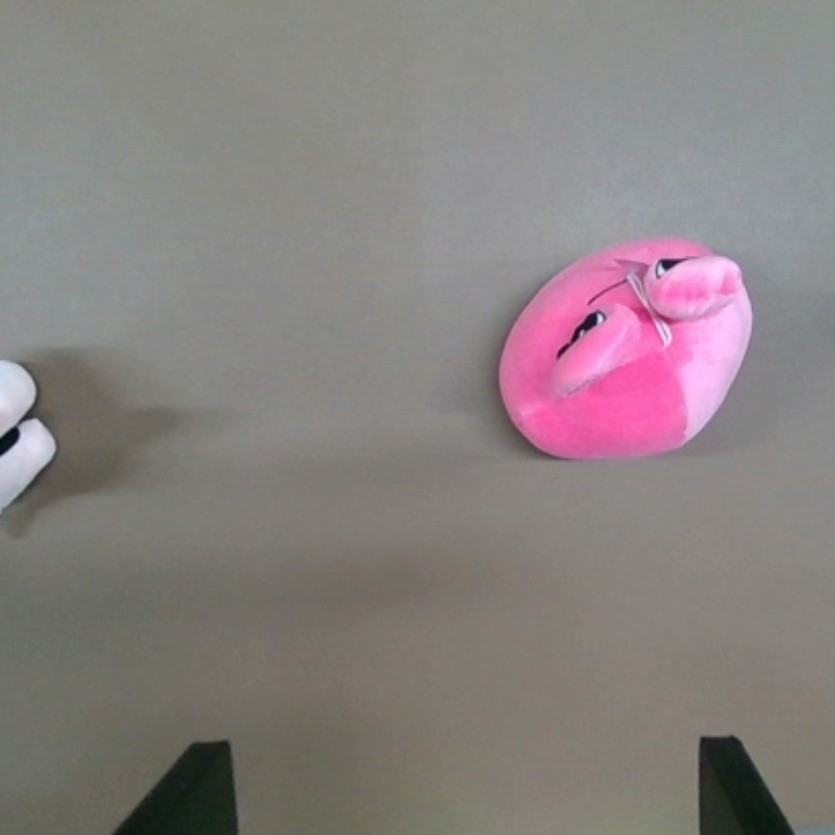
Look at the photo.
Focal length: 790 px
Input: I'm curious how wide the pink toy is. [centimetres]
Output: 18 centimeters
